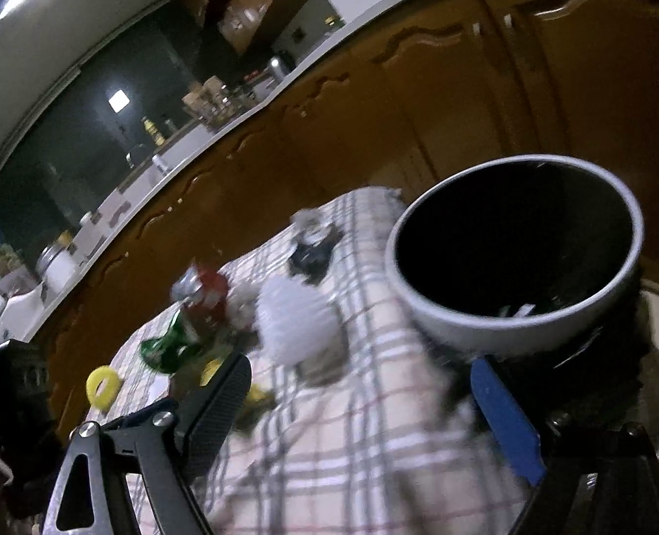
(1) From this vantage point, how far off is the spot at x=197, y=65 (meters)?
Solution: approx. 1.684 m
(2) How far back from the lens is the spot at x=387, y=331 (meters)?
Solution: approx. 0.199 m
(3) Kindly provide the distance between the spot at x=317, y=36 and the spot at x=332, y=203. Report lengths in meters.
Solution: approx. 1.601 m
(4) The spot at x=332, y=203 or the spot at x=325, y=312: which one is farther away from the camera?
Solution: the spot at x=332, y=203
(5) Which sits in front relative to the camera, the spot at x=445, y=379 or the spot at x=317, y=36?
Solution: the spot at x=445, y=379
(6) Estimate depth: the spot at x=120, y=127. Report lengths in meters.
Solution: approx. 1.615 m
